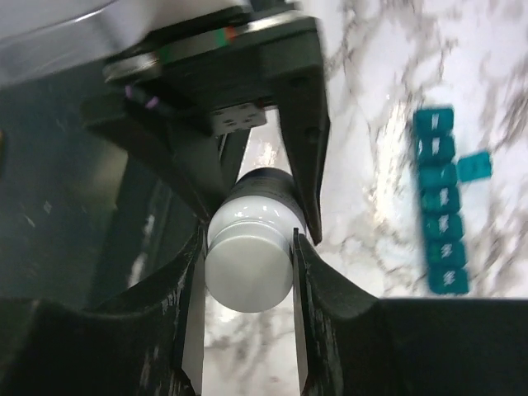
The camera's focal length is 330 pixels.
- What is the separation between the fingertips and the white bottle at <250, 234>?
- The fingertips are 17 mm from the white bottle at <250, 234>.
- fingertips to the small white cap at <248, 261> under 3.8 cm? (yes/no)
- yes
